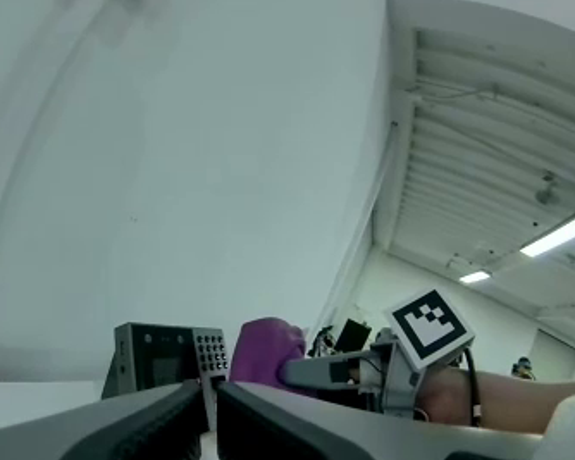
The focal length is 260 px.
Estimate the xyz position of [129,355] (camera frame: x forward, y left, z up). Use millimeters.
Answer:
(195, 144, -120)

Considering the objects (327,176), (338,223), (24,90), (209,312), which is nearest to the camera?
(24,90)

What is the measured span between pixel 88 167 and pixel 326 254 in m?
1.272

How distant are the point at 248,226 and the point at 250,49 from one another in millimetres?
352

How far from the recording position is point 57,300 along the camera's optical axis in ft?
0.723

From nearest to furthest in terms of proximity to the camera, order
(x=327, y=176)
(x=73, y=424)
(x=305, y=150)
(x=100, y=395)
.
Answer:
1. (x=73, y=424)
2. (x=100, y=395)
3. (x=305, y=150)
4. (x=327, y=176)

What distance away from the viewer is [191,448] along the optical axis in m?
0.075

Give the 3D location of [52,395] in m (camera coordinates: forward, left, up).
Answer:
(0.159, 0.230, -0.170)

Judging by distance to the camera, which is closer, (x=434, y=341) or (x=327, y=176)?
(x=434, y=341)

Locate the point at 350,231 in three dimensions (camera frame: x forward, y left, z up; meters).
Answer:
(1.868, -0.435, -0.009)

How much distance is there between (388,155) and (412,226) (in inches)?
112.44

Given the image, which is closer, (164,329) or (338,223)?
(164,329)

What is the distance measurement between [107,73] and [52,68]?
0.204ft

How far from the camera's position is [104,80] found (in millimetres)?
218

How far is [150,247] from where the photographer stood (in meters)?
0.341

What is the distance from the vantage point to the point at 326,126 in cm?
83.0

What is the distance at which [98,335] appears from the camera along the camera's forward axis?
285mm

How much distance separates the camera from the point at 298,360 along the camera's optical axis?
0.270 m

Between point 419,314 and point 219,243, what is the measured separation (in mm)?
368

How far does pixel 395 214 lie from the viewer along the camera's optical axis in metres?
4.312

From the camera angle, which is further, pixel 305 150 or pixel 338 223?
pixel 338 223

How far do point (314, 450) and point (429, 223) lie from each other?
15.640 feet

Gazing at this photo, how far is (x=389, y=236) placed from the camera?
17.415ft
